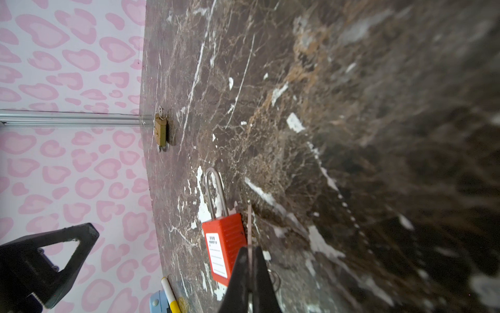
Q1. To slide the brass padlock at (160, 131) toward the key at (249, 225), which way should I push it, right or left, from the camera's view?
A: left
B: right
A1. B

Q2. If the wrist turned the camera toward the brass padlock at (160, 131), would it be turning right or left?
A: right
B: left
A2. B

